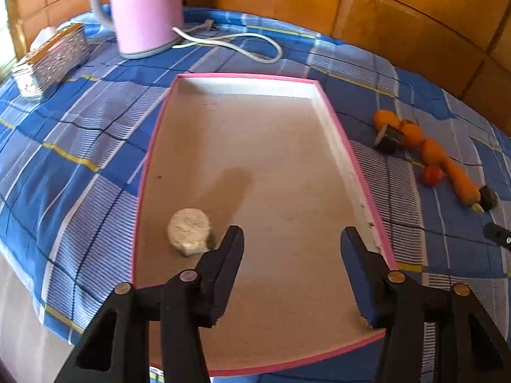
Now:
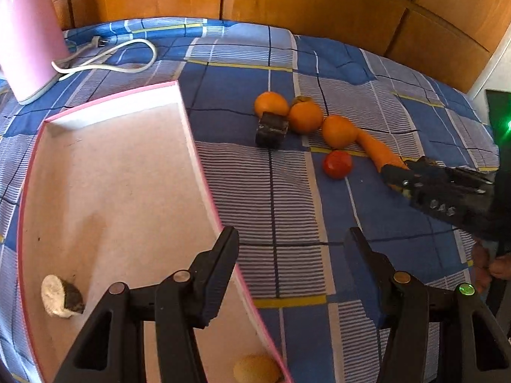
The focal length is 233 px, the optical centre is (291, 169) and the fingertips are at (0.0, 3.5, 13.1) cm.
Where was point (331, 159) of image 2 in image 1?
[428, 171]
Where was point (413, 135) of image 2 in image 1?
[478, 169]
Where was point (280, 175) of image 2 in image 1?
[393, 174]
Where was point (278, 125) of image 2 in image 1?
[397, 137]
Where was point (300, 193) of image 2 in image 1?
[407, 190]
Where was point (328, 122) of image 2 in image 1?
[427, 144]
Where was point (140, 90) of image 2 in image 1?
[279, 78]
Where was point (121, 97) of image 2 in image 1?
[258, 78]
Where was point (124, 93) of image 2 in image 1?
[261, 76]
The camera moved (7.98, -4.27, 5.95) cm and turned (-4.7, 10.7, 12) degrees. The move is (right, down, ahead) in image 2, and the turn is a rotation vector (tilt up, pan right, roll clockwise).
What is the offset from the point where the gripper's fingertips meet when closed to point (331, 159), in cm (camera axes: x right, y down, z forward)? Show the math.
Same point in image 1: (428, 171)
Lens distortion: too large to triangulate
Depth ≈ 22.7 cm
Right of the camera ≈ 4.0 cm
Down from the camera ≈ -1.1 cm
Offset = (right, down, depth) − fingertips = (4.0, -1.1, 22.7) − (0.0, 3.5, 13.1) = (4.0, -4.6, 9.6) cm
Between the fingers? no
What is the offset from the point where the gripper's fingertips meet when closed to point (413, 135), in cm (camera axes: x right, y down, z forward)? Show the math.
Same point in image 1: (478, 169)
Lens distortion: too large to triangulate
Depth ≈ 30.4 cm
Right of the camera ≈ 17.9 cm
Down from the camera ≈ -5.0 cm
Offset = (right, down, depth) − fingertips = (17.9, -5.0, 30.4) − (0.0, 3.5, 13.1) = (17.9, -8.5, 17.3) cm
Between the fingers? no
